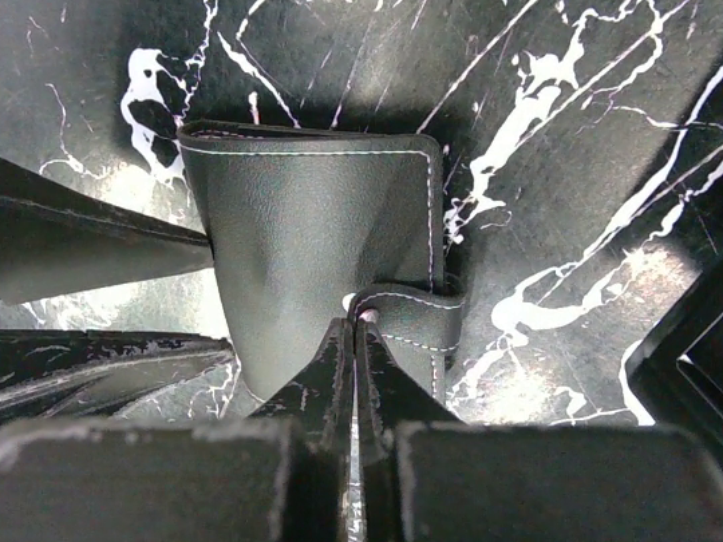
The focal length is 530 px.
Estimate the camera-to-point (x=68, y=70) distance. approximately 0.159 meters
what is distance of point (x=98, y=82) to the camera approximately 0.157 meters
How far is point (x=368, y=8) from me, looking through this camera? approximately 0.122 meters
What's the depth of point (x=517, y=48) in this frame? approximately 0.117 meters
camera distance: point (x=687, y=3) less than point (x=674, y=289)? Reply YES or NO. YES
